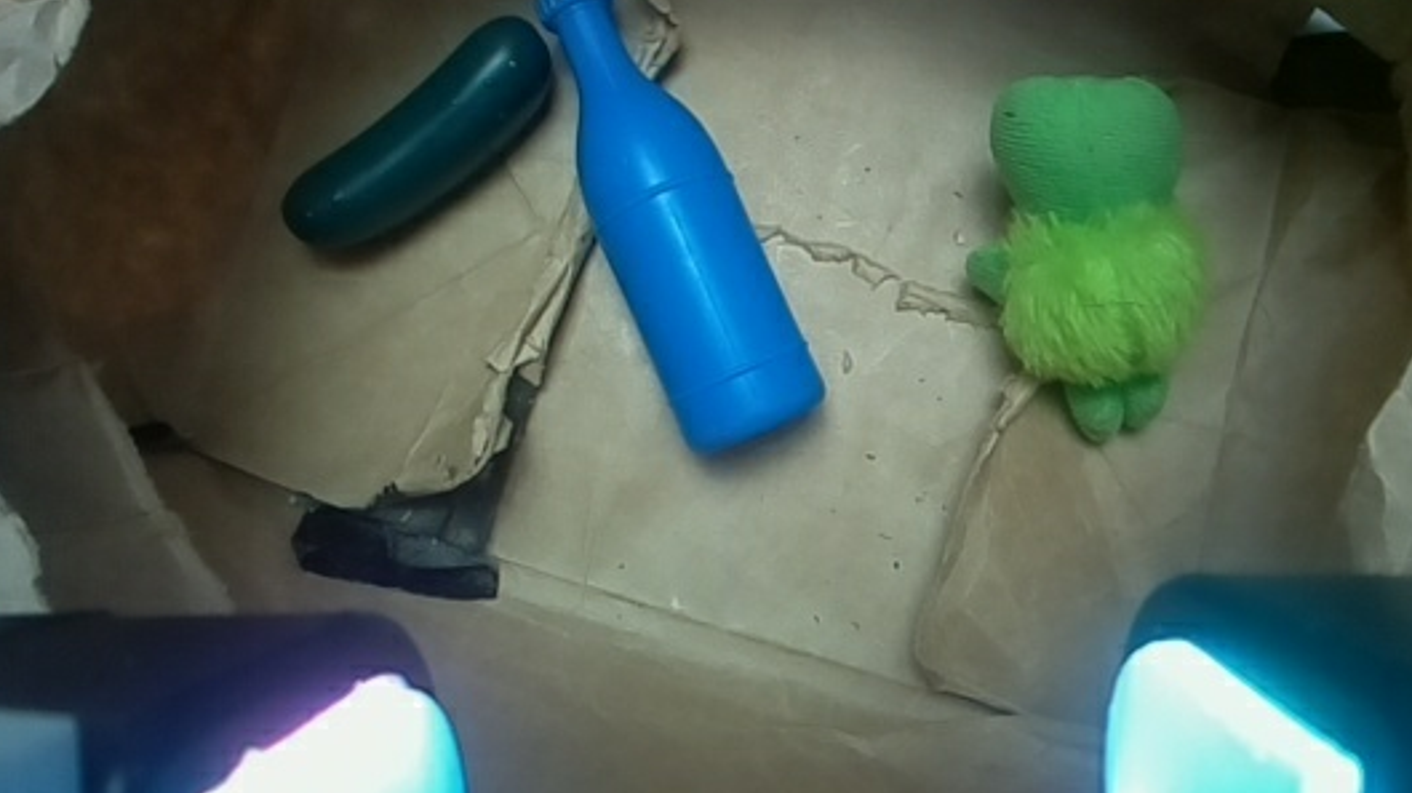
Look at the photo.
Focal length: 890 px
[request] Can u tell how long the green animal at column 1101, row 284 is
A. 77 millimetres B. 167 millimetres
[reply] A
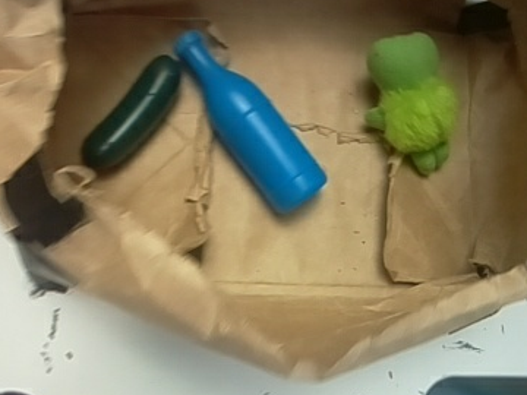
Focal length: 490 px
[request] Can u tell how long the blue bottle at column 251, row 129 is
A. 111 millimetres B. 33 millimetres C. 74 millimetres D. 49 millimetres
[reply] A
